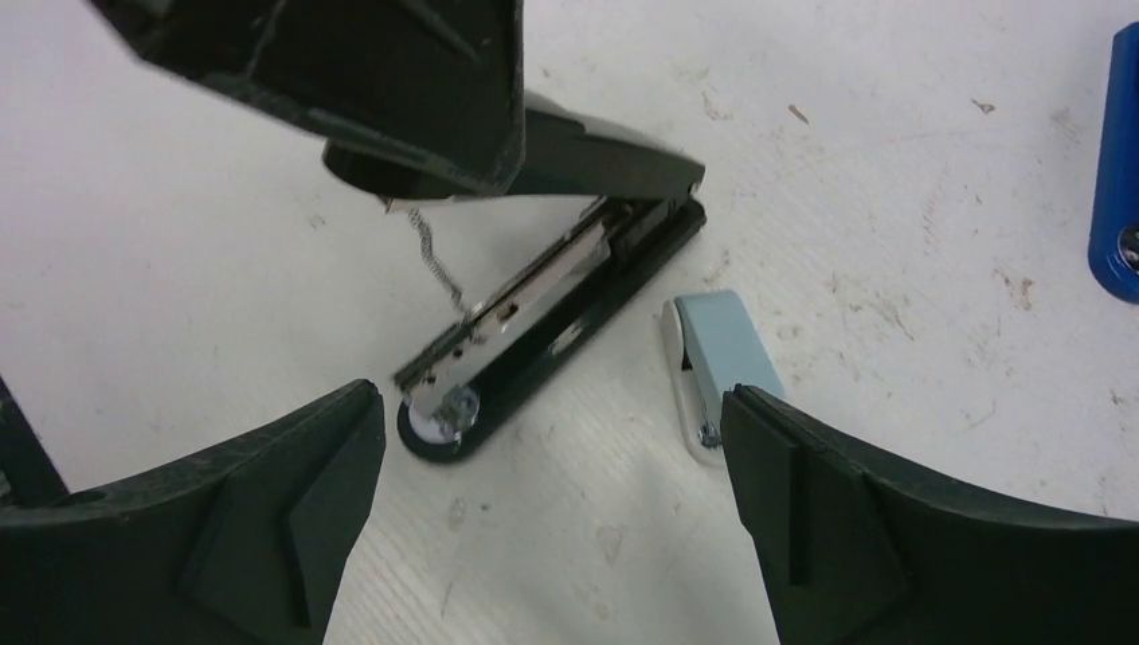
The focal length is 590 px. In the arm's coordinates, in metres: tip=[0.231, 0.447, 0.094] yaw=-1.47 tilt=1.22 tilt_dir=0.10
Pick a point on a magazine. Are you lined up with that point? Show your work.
Magazine: at (537, 288)
Where the gripper would land if lowered vertically: (558, 442)
Gap right in the image ≈ -0.007 m
Gap up in the image ≈ 0.058 m
Image right, in the arm's axes = (cos(yaw), sin(yaw)) = (cos(-1.47), sin(-1.47)) = (0.101, -0.995)
Image up, in the arm's axes = (-sin(yaw), cos(yaw)) = (0.995, 0.101)
Move = gap right × image right + gap up × image up = -0.007 × (0.101, -0.995) + 0.058 × (0.995, 0.101) = (0.057, 0.013) m
New position = tip + move = (0.231, 0.447) + (0.057, 0.013) = (0.288, 0.460) m
Distance to move = √(0.057² + 0.013²) = 0.058 m
Lined up (within 0.02 m)? 0.058 ≥ 0.02, so no
